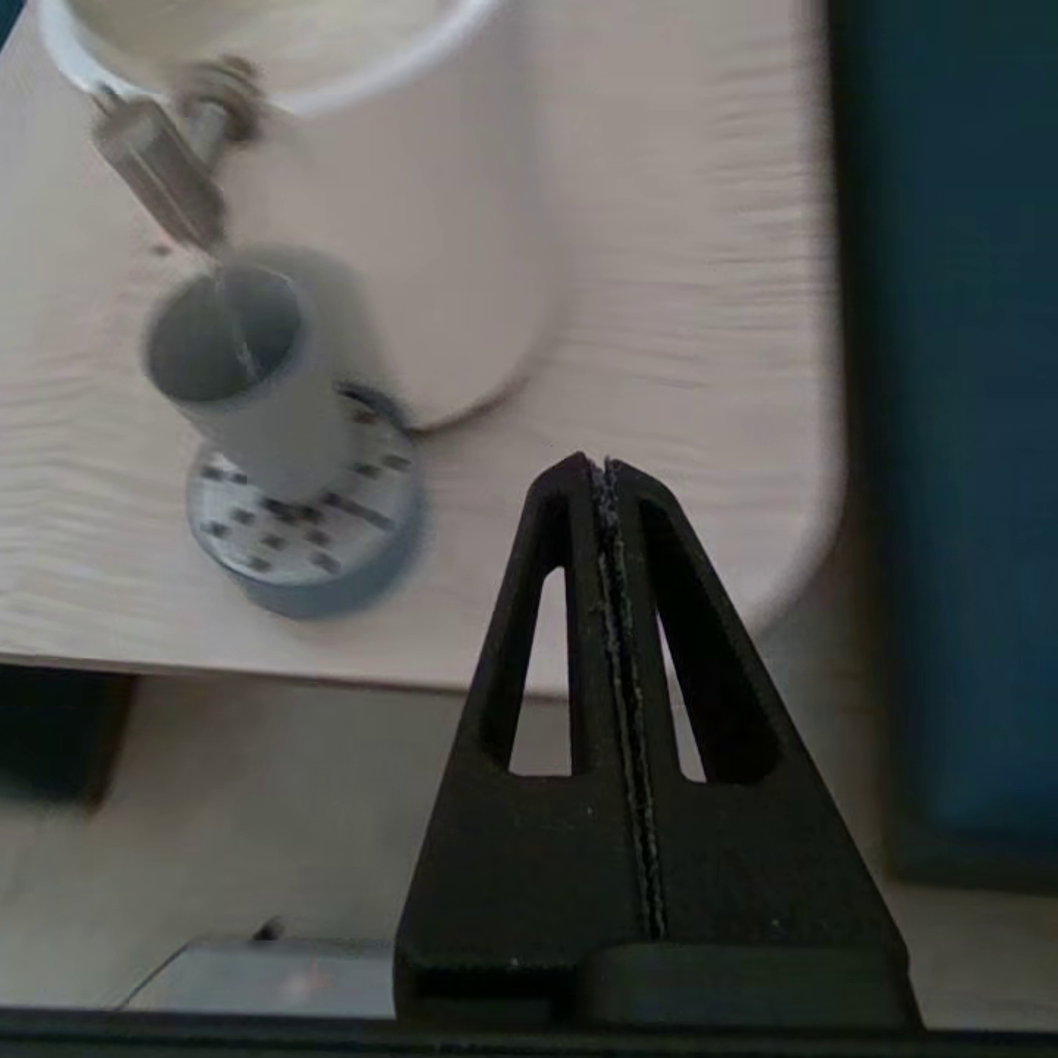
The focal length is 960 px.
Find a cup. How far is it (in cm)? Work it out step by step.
Pixel: (215, 313)
Edge pixels: (179, 290), (351, 462)
Span in pixels = sqrt((351 - 179)**2 + (462 - 290)**2) = 243 px
Actual span ~ 11.8 cm
Distance from the camera = focal length * actual span / span in pixels = 960 * 11.8 / 243 = 46.6 cm
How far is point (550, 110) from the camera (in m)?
0.681
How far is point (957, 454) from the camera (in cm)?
86.4
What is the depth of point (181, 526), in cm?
56.0
